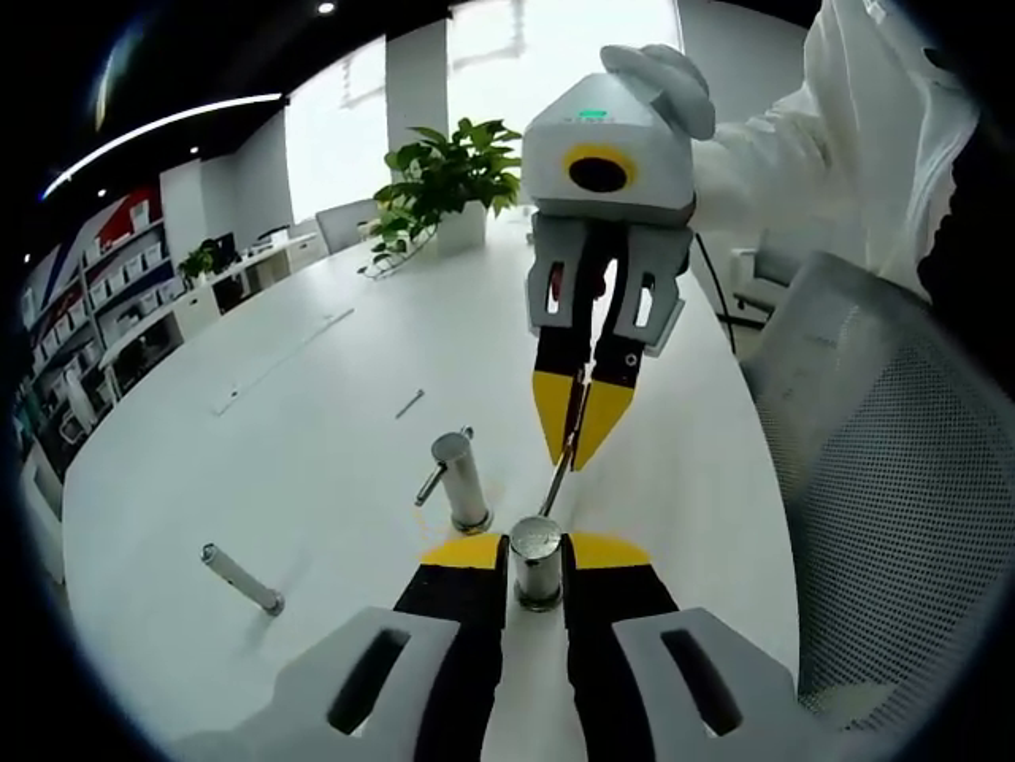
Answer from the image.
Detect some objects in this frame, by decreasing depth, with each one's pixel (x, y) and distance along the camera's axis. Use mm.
1. gray mesh chair: [777, 265], 1485 mm
2. gray mesh chair: [338, 226], 1307 mm
3. green potted plant: [444, 186], 675 mm
4. silver cylinder with handle: [452, 453], 153 mm

